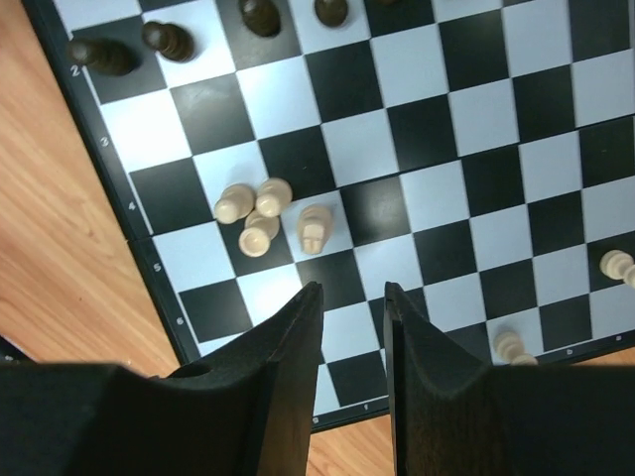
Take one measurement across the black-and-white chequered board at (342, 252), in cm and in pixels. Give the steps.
True size: about 21.6 cm
Opposite edges: (342, 26), (342, 422)
Size in pixels = 422 - 26 = 396 px
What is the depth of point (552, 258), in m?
0.24
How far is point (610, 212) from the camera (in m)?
0.23
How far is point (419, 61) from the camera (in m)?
0.20
